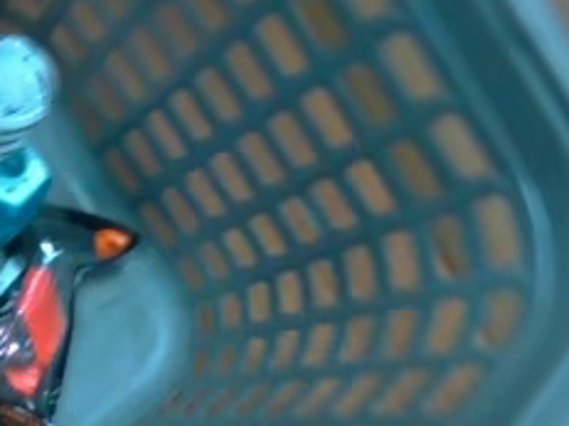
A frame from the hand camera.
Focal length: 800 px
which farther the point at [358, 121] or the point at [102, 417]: the point at [102, 417]
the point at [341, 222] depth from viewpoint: 35.0 centimetres
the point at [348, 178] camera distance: 33.9 centimetres
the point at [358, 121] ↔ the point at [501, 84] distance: 5.9 centimetres
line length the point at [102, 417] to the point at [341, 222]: 16.5 centimetres
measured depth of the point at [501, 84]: 28.8 centimetres
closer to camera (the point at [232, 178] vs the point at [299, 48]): the point at [299, 48]
